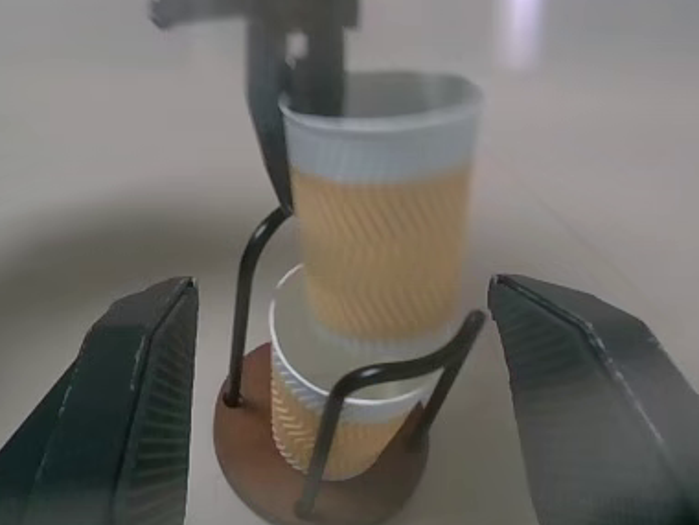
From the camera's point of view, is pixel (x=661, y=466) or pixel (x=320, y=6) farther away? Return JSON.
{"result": "pixel (x=320, y=6)"}

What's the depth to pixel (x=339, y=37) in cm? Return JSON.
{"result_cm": 23.4}

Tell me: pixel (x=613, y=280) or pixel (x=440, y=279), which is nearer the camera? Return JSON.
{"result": "pixel (x=440, y=279)"}

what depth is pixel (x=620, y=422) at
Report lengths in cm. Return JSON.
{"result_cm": 7.2}

